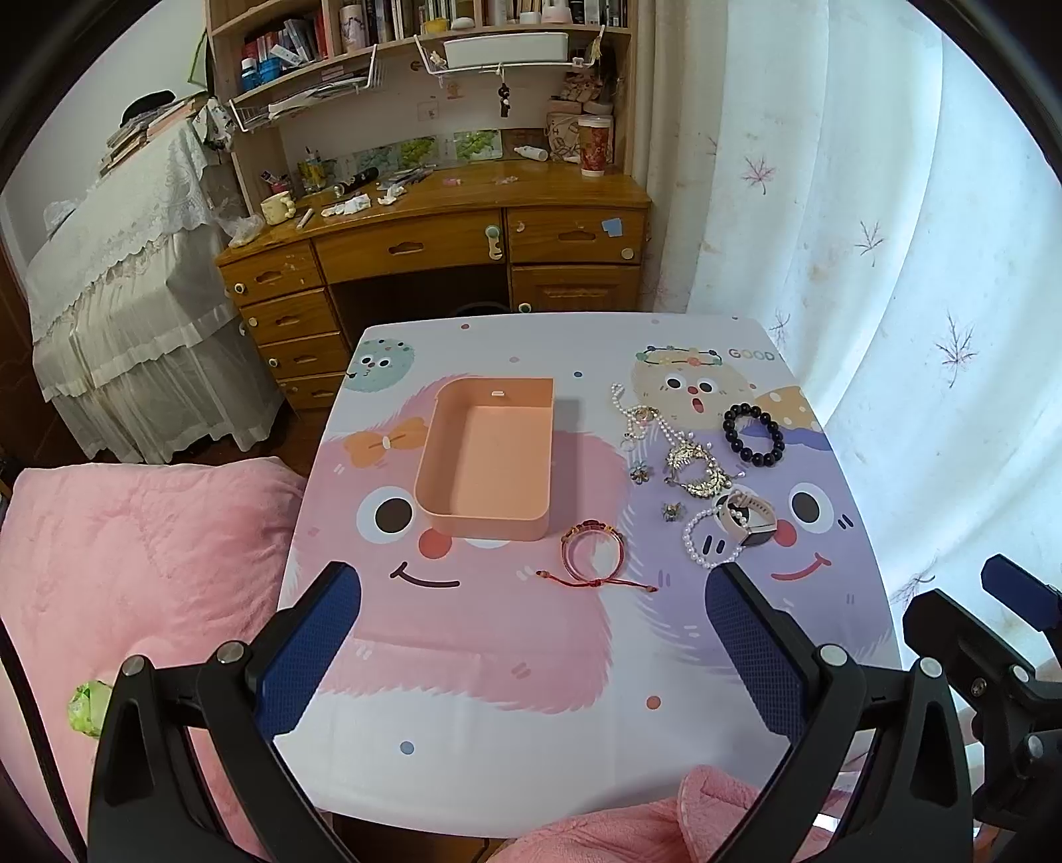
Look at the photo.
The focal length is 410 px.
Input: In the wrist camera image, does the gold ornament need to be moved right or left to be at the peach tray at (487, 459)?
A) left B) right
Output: A
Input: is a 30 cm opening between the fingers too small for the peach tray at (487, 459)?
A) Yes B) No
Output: B
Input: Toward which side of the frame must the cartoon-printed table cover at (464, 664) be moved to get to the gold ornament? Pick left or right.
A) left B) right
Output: B
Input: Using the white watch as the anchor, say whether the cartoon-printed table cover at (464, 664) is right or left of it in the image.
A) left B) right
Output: A
